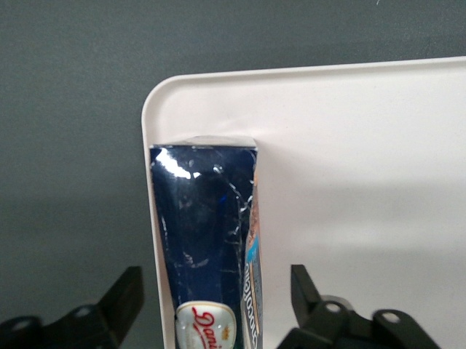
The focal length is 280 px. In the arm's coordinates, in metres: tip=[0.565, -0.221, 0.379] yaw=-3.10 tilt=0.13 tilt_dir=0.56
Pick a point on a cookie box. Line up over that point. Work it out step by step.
Cookie box: at (207, 240)
Spot straight below the gripper: (214, 268)
Gap right in the image ≈ 0.005 m, ignoring height (the point only appears left of the landing spot because of the viewpoint)
Gap up in the image ≈ 0.036 m
Image right, in the arm's axes = (cos(yaw), sin(yaw)) = (cos(-3.10), sin(-3.10)) = (-0.999, -0.042)
Image up, in the arm's axes = (-sin(yaw), cos(yaw)) = (0.042, -0.999)
Move = gap right × image right + gap up × image up = 0.005 × (-0.999, -0.042) + 0.036 × (0.042, -0.999) = (-0.003, -0.036) m
New position = tip + move = (0.565, -0.221) + (-0.003, -0.036) = (0.562, -0.257) m
Length of the move = √((-0.003)² + (-0.036)²) = 0.036 m
Lined up before moving (within 0.02 m)? 0.036 ≥ 0.02, so no
